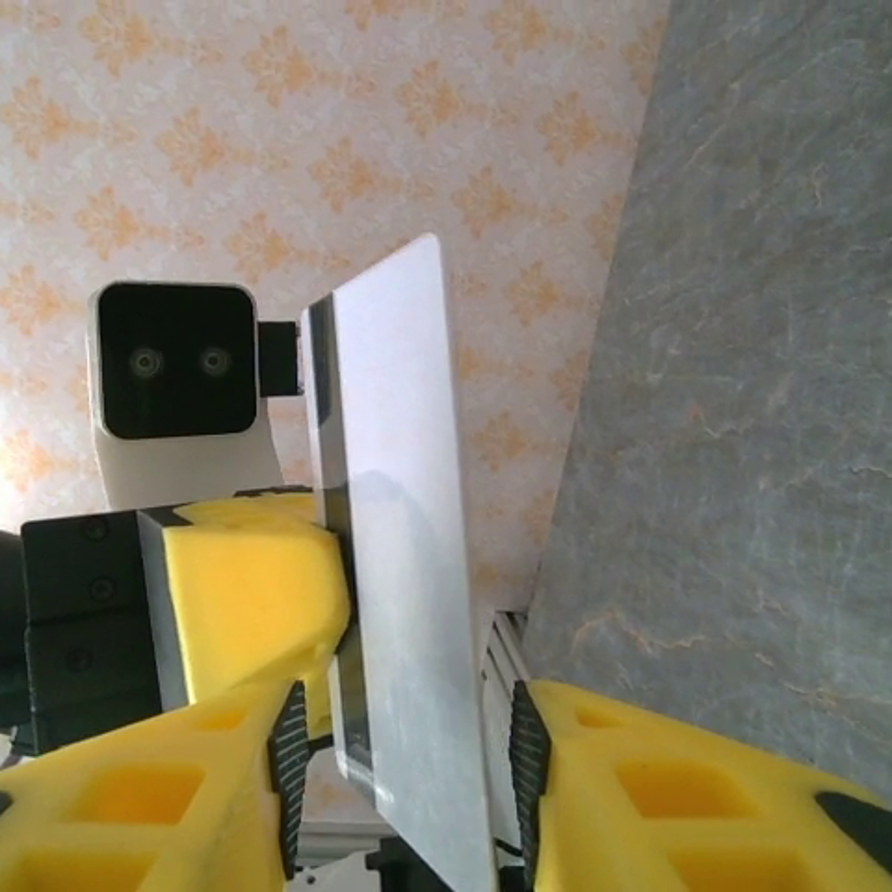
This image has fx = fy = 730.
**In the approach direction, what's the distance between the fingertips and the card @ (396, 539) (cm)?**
2.1 centimetres

